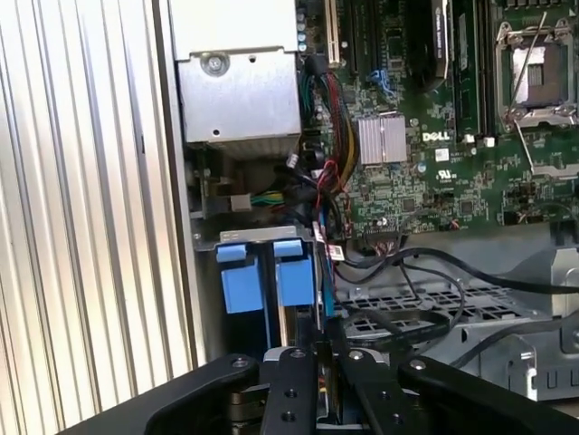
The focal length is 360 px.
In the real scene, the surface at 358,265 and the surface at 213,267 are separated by 17 centimetres, point to point.
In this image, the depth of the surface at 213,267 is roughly 22 centimetres.
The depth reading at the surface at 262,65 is 19 centimetres.
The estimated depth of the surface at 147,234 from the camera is 36 centimetres.
